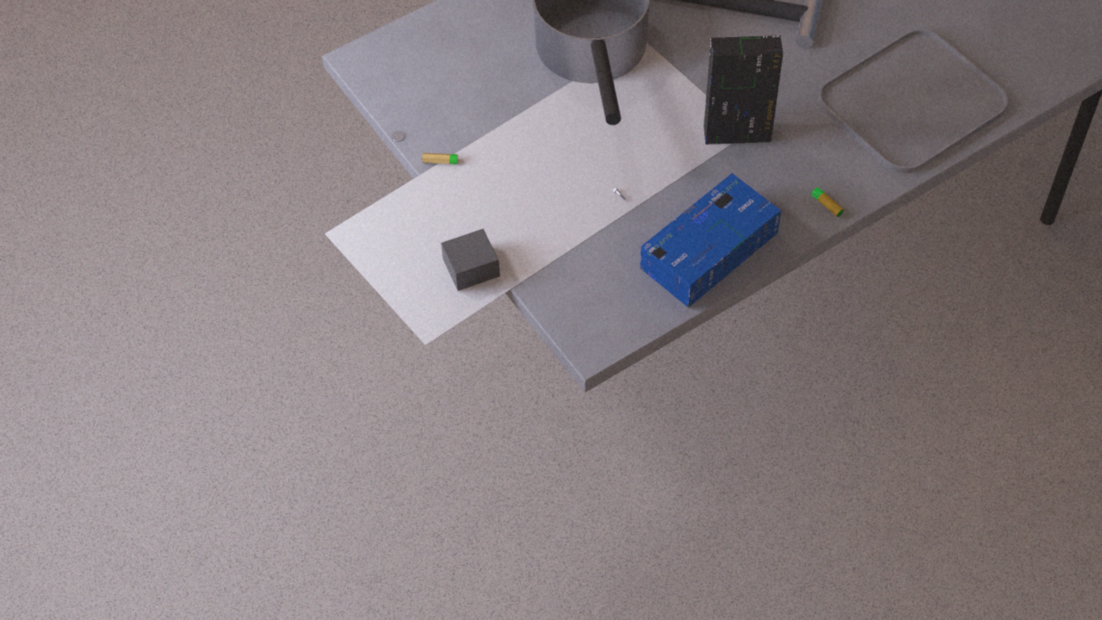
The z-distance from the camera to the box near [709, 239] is 2.30 m.
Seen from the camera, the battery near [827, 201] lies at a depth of 2.38 m.
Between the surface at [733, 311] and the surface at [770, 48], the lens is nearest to the surface at [770, 48].
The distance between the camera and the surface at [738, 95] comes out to 2.37 m.
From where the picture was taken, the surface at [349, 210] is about 3.42 m away.
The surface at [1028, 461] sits 3.08 m from the camera.
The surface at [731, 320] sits 3.26 m from the camera.
